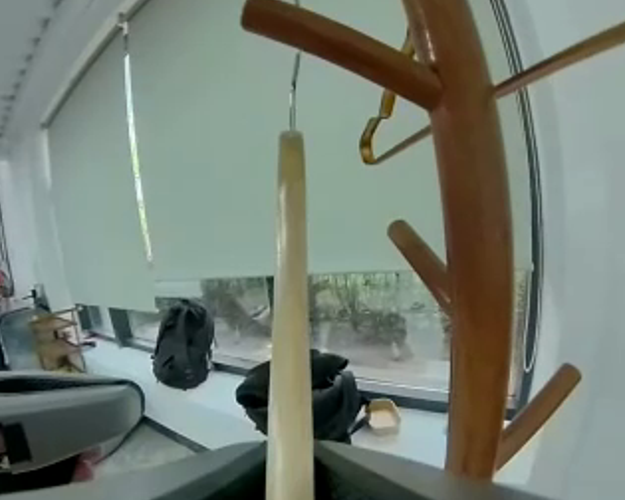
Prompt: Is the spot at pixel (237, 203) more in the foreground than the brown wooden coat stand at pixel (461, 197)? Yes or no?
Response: No

